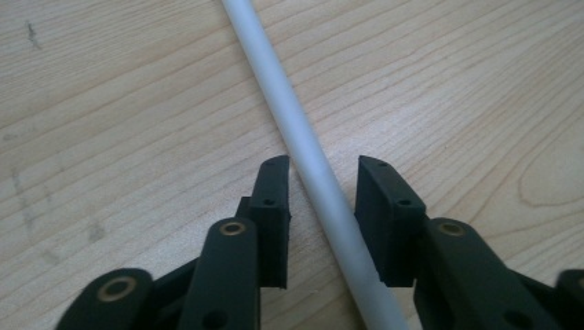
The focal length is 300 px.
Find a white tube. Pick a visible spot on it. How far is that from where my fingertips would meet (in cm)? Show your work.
Where the fingertips would meet: pixel (317, 184), depth ~ 11.4 cm
White tube: pixel (303, 147), depth ~ 11.5 cm
Forward = object depth - fingertip depth = 11.5 - 11.4 = 0.1 cm
Right of the fingertips ~ -0.5 cm
Down from the fingertips ~ -1.4 cm
Distance = sqrt(forward**2 + right**2 + down**2) = sqrt(0.1**2 + (-0.5)**2 + (-1.4)**2) = 1.5 cm
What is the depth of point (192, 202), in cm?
11.4
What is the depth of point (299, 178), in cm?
11.8
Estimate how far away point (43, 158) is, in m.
0.118
